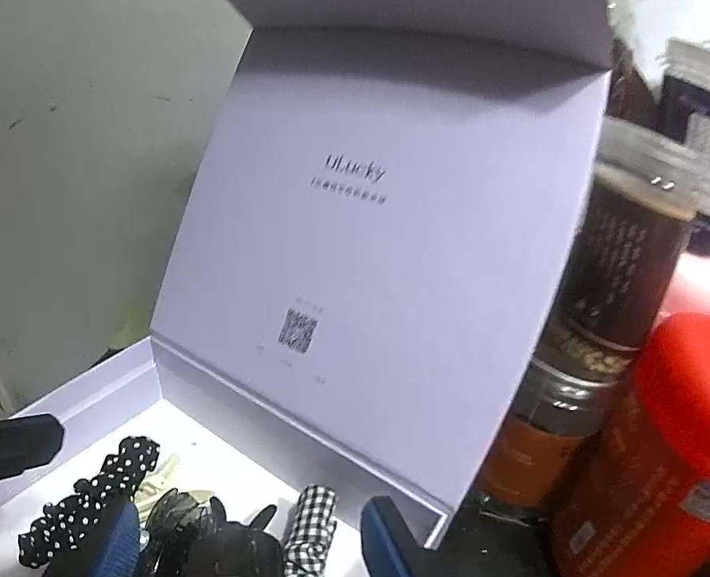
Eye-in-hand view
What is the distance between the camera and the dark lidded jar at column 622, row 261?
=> 20.1cm
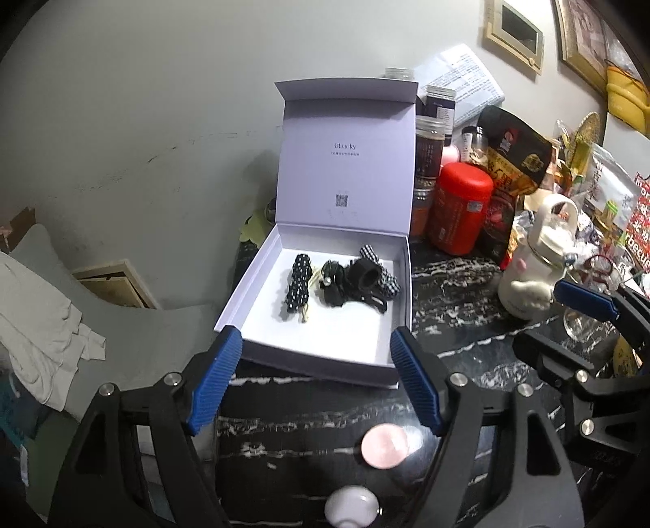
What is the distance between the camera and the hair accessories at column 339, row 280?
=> 36.0cm
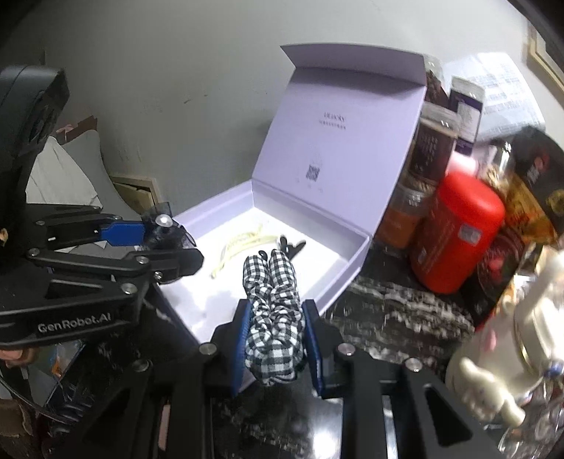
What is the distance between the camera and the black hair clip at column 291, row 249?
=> 30.5cm
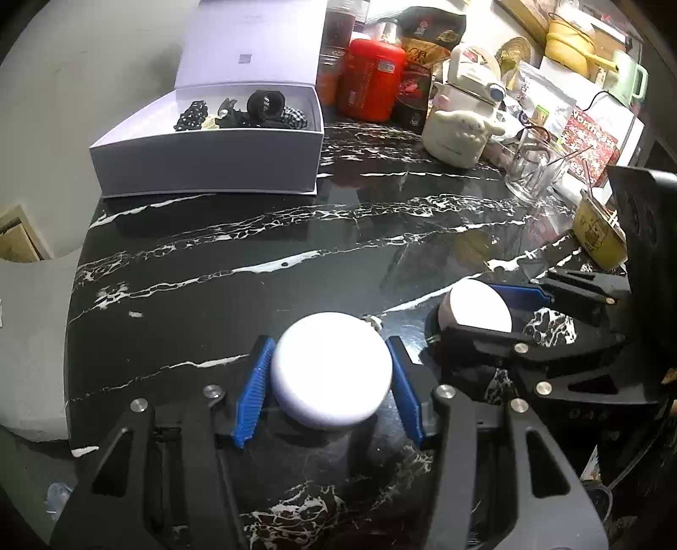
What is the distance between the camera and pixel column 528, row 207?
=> 32.6cm
